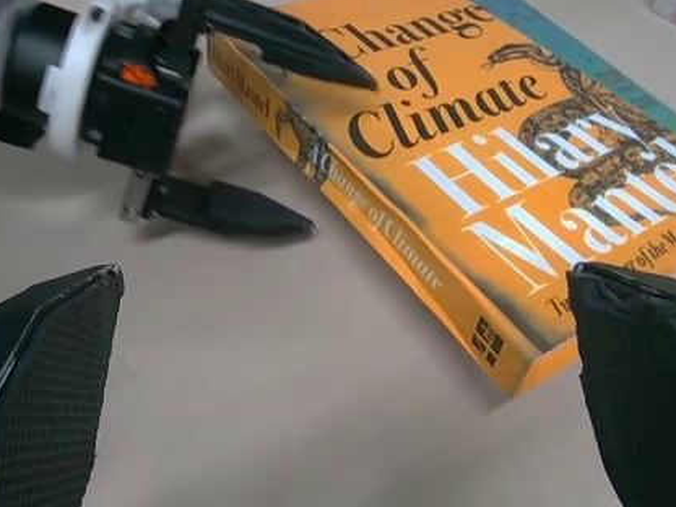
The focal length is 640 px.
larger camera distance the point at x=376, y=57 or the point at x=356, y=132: the point at x=376, y=57
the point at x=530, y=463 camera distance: 25.9 centimeters
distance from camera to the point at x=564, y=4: 54.0 centimeters
